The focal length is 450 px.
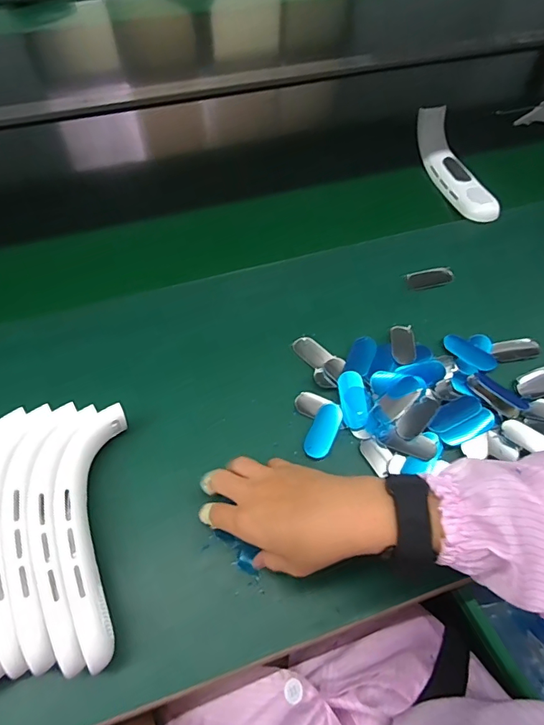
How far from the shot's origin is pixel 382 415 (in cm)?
44.8

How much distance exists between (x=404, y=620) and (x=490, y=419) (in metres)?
0.22

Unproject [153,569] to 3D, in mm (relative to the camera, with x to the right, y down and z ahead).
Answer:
(-100, 175, 383)

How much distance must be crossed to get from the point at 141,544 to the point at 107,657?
86 mm

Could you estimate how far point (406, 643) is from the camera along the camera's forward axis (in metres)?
0.43

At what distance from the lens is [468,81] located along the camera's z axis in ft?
5.10

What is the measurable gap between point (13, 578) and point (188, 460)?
0.541 feet

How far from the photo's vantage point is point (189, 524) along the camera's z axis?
405mm

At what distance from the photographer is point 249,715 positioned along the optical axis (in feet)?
1.34

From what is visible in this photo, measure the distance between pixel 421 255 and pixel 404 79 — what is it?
4.821 ft

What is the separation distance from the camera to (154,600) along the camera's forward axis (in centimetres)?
37.3

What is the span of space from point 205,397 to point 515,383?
32.4 cm

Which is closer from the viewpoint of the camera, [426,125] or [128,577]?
[128,577]

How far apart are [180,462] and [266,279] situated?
0.23m

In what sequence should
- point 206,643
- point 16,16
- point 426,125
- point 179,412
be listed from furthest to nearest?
point 16,16 → point 426,125 → point 179,412 → point 206,643

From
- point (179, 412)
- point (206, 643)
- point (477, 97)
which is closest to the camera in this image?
point (206, 643)

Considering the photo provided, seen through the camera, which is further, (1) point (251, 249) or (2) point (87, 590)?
(1) point (251, 249)

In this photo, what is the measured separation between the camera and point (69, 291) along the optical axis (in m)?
0.70

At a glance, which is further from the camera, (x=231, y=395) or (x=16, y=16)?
(x=16, y=16)

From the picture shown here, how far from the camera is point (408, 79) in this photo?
5.760 ft

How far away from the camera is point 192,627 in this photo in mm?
366

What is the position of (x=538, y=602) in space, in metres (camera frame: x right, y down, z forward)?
(0.164, 0.148, 0.278)

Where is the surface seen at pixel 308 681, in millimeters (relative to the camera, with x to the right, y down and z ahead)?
(33, 284, 402)
